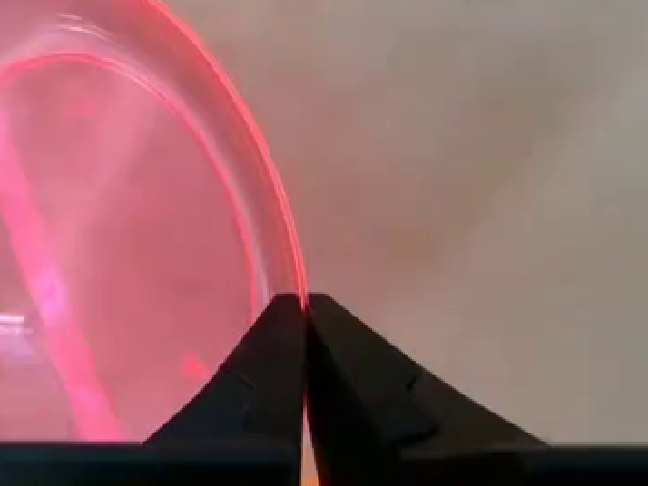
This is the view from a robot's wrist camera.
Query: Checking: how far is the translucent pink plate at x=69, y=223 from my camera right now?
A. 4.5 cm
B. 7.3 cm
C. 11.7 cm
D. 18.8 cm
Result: D
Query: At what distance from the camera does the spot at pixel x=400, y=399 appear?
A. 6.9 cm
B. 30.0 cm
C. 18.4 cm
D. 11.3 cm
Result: A
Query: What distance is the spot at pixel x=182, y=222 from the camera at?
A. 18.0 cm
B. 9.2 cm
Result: A
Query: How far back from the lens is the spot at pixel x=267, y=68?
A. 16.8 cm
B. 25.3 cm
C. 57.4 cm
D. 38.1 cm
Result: A
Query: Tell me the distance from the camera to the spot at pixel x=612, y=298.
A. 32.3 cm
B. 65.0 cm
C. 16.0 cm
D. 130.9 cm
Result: C
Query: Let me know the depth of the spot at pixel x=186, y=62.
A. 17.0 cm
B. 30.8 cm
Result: A
